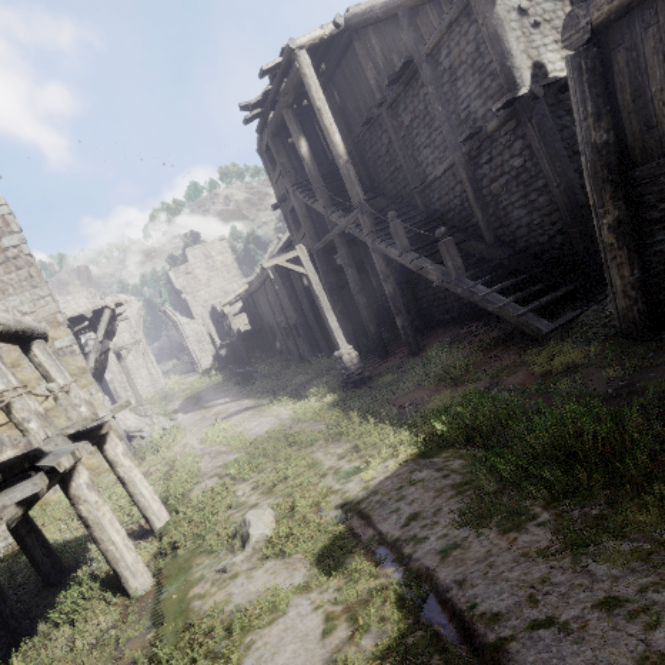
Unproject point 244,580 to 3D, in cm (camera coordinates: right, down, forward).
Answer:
(-105, 296, 517)

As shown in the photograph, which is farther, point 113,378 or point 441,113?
point 113,378

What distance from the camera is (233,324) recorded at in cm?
3248

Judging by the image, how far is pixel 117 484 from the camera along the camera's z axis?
14.0 meters

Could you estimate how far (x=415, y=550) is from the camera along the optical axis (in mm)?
4445

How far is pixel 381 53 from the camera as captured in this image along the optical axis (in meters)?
15.0

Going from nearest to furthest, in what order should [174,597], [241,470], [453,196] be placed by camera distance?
[174,597], [241,470], [453,196]

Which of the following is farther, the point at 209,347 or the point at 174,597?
the point at 209,347

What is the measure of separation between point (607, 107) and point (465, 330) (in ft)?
26.4

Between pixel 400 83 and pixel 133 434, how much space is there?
725 inches

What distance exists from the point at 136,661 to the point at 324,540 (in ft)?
8.27

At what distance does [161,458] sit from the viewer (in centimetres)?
1583

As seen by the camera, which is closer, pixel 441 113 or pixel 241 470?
pixel 241 470

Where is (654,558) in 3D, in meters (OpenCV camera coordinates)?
(2.20, 1.57, 3.13)

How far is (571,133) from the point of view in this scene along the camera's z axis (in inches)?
450

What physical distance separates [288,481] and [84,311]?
559 inches

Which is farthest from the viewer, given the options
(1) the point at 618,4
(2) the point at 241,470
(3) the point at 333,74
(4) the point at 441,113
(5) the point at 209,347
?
(5) the point at 209,347

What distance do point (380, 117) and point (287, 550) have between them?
1488cm

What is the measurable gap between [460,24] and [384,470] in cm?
1136

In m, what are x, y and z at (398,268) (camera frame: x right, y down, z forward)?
(2.53, -2.39, 18.22)

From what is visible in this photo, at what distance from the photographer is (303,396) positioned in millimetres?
16493

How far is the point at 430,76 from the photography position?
1345 centimetres

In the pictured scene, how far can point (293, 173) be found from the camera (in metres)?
19.1
